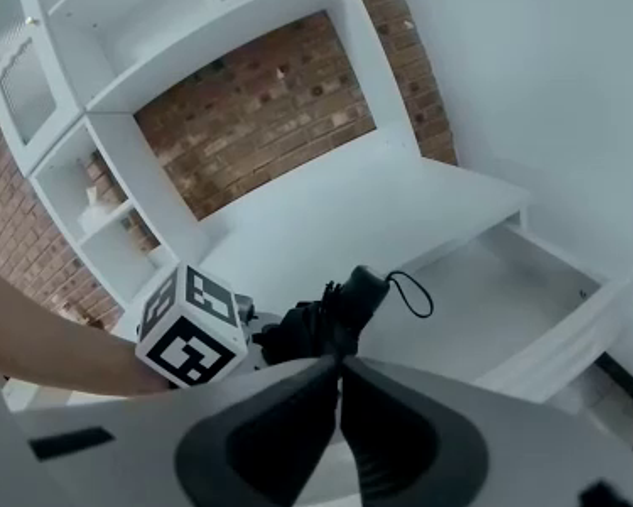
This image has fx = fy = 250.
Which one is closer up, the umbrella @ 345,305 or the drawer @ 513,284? umbrella
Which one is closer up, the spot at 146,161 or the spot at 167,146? spot at 146,161
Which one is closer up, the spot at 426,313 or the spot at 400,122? spot at 426,313
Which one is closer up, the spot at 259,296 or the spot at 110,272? spot at 259,296
